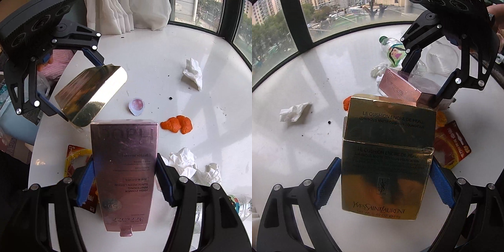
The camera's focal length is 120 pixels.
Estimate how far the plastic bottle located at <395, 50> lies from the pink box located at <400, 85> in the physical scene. 198 mm.
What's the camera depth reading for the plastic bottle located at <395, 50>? 255 mm.
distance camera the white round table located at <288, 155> 207 mm.
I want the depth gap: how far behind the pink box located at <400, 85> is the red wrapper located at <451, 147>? 72 mm.
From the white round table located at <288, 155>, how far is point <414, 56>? 308 mm.
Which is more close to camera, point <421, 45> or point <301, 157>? Point <421, 45>.
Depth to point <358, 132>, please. 89 mm.
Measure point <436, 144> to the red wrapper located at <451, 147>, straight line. 35 mm.
